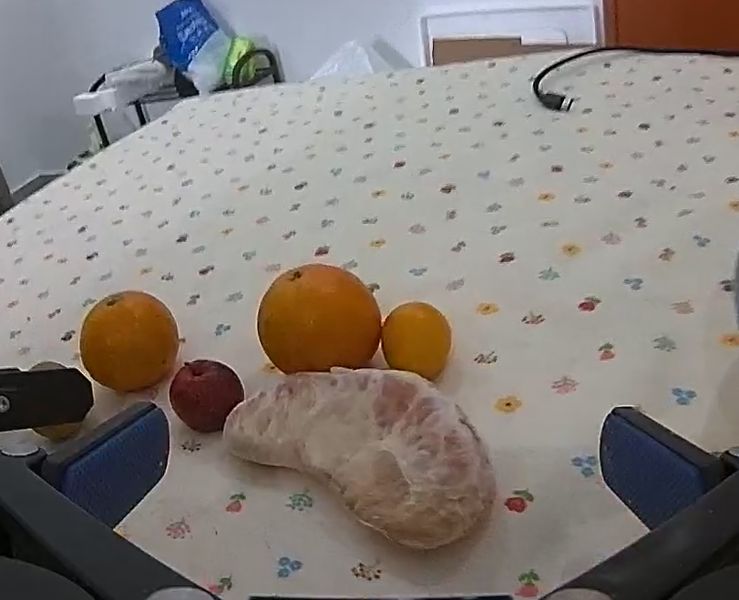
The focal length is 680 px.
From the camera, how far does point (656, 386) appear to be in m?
0.199

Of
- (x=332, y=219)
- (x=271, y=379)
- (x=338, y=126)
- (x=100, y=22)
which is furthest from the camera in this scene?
(x=100, y=22)

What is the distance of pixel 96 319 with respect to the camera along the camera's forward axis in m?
0.244

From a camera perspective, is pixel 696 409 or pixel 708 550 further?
pixel 696 409

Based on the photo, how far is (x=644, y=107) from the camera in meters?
0.384

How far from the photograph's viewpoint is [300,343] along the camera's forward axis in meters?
0.221

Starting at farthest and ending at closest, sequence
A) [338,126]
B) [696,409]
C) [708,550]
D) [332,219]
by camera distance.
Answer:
[338,126] > [332,219] > [696,409] > [708,550]

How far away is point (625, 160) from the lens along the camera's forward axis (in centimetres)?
33.2

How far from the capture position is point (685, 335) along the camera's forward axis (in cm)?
21.5

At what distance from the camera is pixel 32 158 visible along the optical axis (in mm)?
2686

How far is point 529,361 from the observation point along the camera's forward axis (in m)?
0.222

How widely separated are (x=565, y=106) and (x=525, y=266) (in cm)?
19.0

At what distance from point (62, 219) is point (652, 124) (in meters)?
0.383

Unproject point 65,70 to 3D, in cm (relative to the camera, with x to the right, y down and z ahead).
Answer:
(-117.8, -86.3, 232.7)

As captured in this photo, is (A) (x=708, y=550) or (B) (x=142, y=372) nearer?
(A) (x=708, y=550)

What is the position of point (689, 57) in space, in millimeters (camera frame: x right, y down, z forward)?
(239, -178, 446)

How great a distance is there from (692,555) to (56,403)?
19.1cm

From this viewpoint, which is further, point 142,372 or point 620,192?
point 620,192

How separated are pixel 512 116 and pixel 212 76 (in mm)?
1645

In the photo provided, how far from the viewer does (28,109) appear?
2525mm

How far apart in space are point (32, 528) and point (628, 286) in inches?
8.74

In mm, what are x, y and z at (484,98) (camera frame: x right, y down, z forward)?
(80, -139, 455)

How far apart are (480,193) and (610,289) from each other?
4.23 inches
